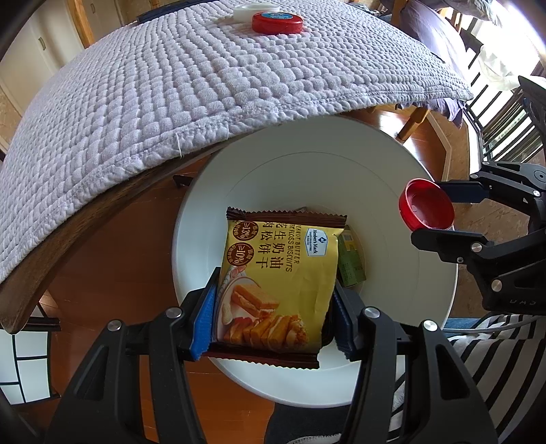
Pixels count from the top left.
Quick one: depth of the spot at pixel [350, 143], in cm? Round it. Estimated at 22 cm.
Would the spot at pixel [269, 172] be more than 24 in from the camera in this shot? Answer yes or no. no
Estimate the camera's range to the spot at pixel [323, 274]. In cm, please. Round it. 9 cm or so.
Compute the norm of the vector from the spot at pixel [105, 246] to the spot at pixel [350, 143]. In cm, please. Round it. Just about 83 cm.
